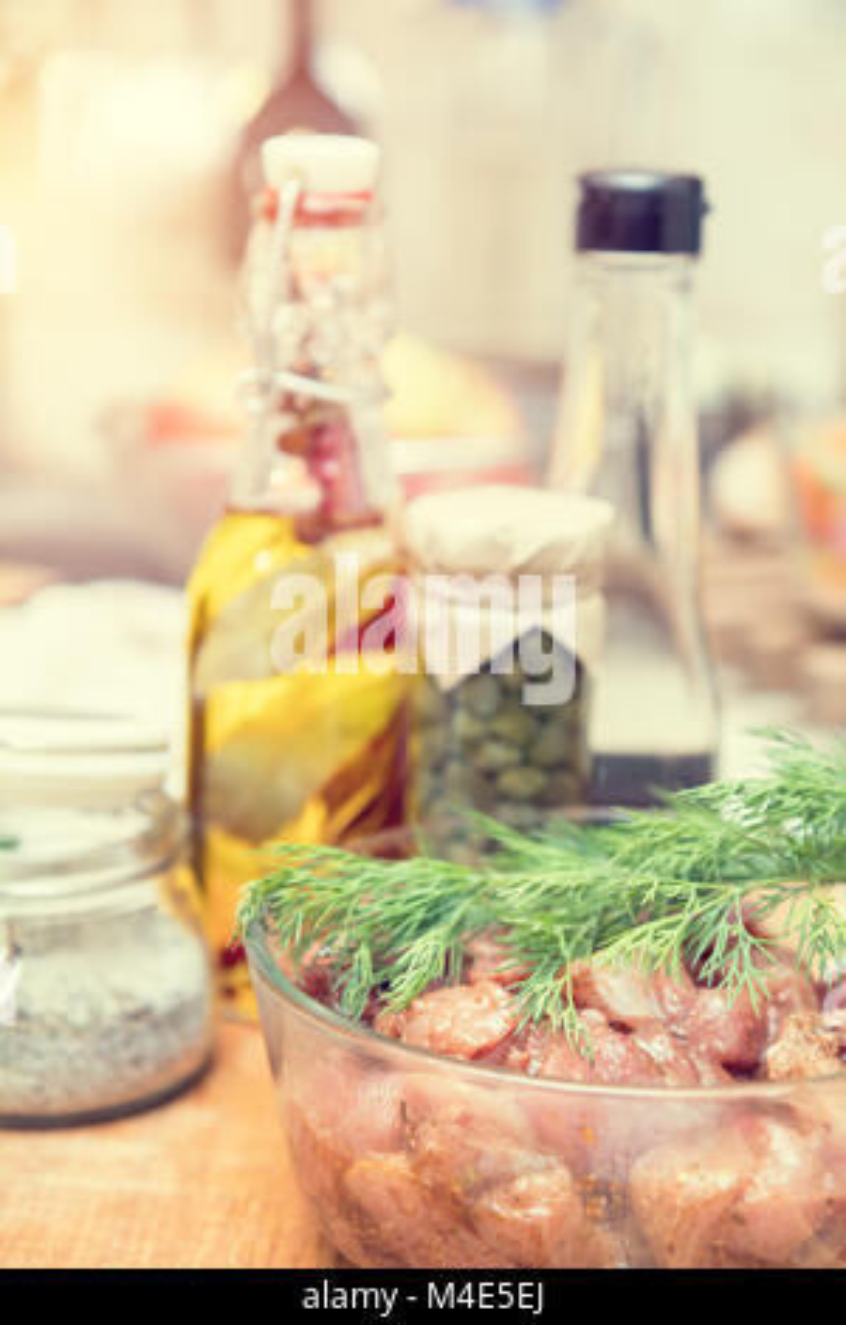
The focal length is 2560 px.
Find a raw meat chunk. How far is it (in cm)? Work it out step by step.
Pixel: (455, 1021)
Opposite edges: (376, 1027), (517, 1013)
Size in pixels = sqrt((517 - 376)^2 + (1027 - 1013)^2) = 142 px
Actual size: about 3.4 cm
Depth = focal length * actual size / size in pixels = 2560 * 3.4 / 142 = 61.3 cm
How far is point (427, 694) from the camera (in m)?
0.752
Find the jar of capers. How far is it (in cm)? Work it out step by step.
Pixel: (503, 658)
Opposite edges: (475, 858), (517, 489)
Size in pixels = sqrt((517 - 475)^2 + (858 - 489)^2) = 371 px
Actual size: about 10.7 cm
Depth = focal length * actual size / size in pixels = 2560 * 10.7 / 371 = 73.8 cm
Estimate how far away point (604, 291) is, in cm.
79.6
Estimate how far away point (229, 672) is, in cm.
75.3
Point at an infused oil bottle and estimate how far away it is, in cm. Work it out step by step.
Pixel: (300, 551)
Opposite edges: (249, 1007), (325, 136)
Size in pixels = sqrt((325 - 249)^2 + (1007 - 136)^2) = 874 px
Actual size: about 25.7 cm
Depth = focal length * actual size / size in pixels = 2560 * 25.7 / 874 = 75.3 cm
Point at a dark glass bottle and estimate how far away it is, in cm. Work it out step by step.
Pixel: (641, 477)
Opposite edges: (630, 173), (652, 799)
Size in pixels = sqrt((652 - 630)^2 + (799 - 173)^2) = 626 px
Actual size: about 20.0 cm
Depth = focal length * actual size / size in pixels = 2560 * 20.0 / 626 = 81.8 cm
